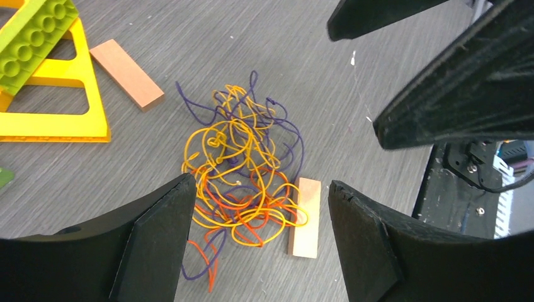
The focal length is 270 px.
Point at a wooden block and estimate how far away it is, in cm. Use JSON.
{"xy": [117, 63], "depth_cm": 25.7}
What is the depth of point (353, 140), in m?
0.325
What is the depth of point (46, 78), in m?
0.232
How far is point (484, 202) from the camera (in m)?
0.350
